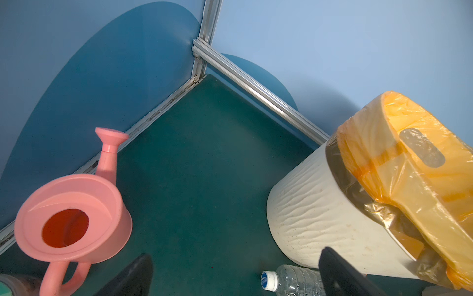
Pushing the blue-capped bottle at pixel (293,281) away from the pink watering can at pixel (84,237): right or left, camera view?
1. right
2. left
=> 1
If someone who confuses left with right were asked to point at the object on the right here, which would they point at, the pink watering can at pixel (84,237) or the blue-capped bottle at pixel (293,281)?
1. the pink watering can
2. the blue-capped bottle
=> 1
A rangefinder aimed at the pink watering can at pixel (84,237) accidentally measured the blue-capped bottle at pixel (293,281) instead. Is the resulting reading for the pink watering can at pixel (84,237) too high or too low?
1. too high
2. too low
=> 1
